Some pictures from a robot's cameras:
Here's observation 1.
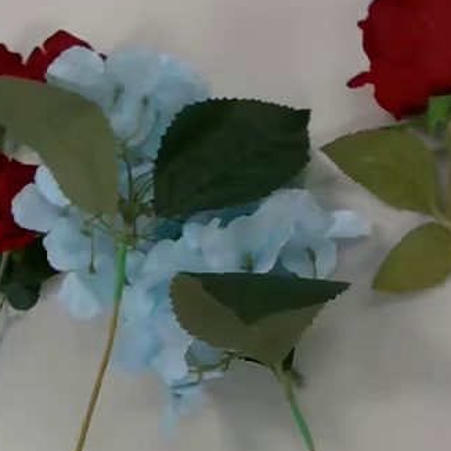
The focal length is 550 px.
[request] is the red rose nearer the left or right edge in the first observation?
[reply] Right
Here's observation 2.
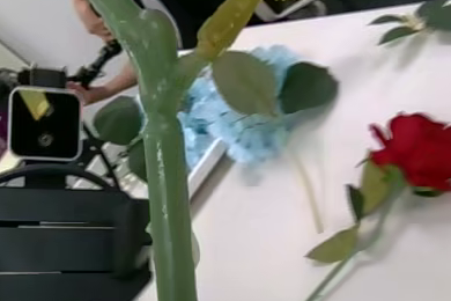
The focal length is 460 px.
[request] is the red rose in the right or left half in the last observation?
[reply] Right
